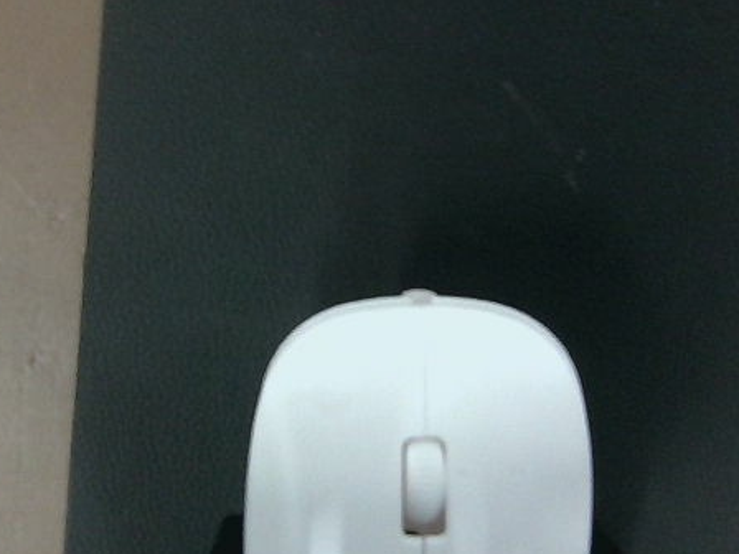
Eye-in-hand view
For this image, determine the depth of the spot at pixel (241, 325). (Unit: cm) Round it.
17 cm

Is the mouse at (421, 488) in excess of 18 cm from the lens?
nope

What is the distance between the camera and the spot at pixel (660, 536)? (Unit: cm) Round it.
18 cm

Estimate depth: the spot at pixel (601, 134). (Unit: cm) Round it.
16 cm

The spot at pixel (185, 42) is how far from the camera? (Unit: cm) Round it.
15 cm

Which sits further from the lens, the spot at pixel (456, 421) or the spot at pixel (696, 413)?
the spot at pixel (696, 413)

Estimate how far the spot at pixel (185, 42) lies from the mouse at (421, 488) in the physical scene. (Unit: cm) Round it.
10 cm

Estimate how far from the lens the spot at pixel (112, 291) is. (Unit: cm) Round it.
16 cm

